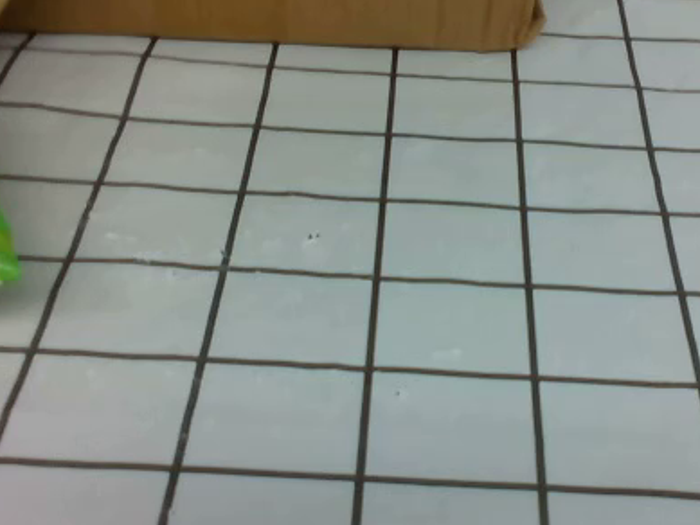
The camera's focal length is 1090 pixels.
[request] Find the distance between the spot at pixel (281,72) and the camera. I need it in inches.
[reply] 17.2
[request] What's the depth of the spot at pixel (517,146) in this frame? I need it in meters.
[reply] 0.403
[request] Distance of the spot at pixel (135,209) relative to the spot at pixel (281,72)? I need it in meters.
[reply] 0.097
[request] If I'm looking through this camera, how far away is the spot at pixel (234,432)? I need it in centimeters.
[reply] 30.0
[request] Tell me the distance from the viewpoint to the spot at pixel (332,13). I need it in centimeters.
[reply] 43.3
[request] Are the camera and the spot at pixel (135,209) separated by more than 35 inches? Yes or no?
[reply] No.
